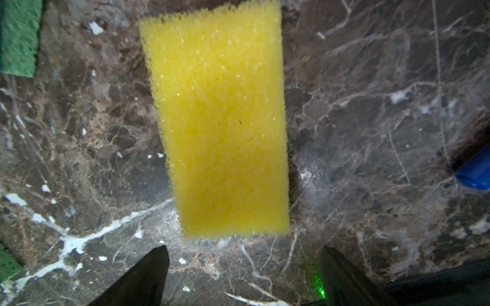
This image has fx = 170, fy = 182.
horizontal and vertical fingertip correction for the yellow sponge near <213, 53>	1.9 centimetres to the left / 9.4 centimetres up
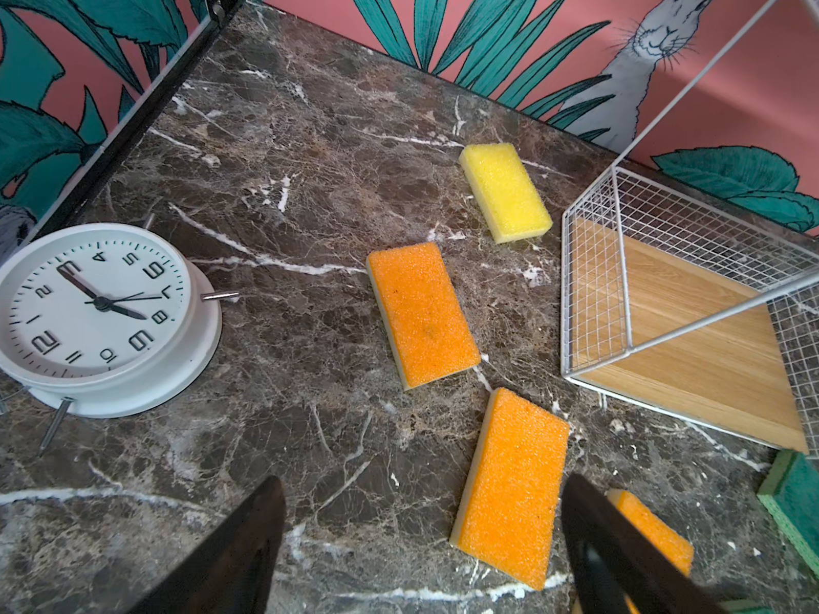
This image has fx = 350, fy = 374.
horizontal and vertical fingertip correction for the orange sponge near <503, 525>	6.0 centimetres to the right / 16.3 centimetres down
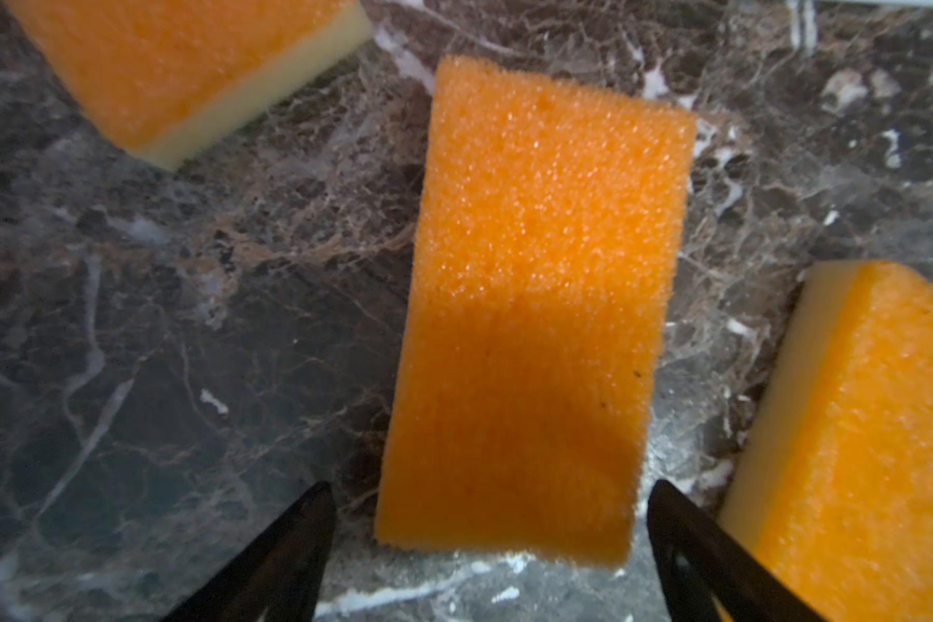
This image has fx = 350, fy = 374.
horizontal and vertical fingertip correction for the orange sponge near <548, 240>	1.5 centimetres to the right / 6.1 centimetres up
